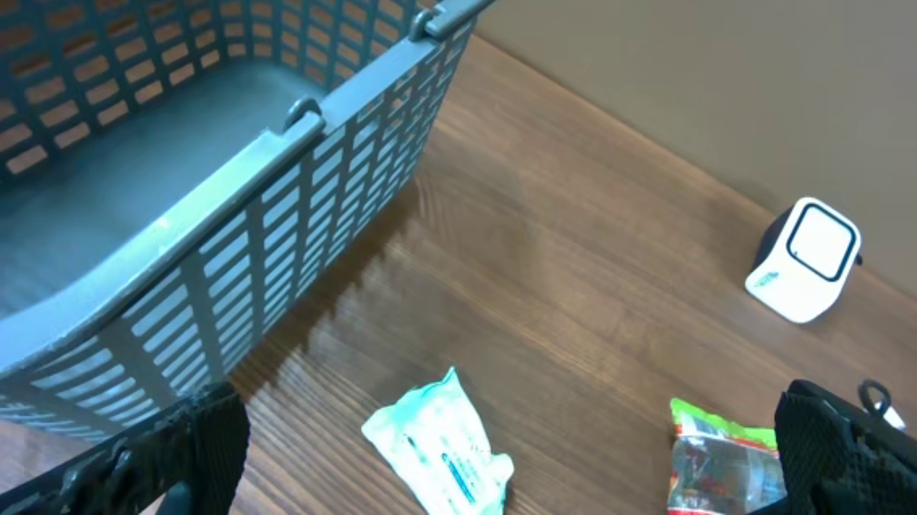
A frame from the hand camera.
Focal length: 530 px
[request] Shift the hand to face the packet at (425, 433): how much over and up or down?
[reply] left: 7.1 cm, down: 25.0 cm
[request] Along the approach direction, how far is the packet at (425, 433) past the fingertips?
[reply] 22.1 cm
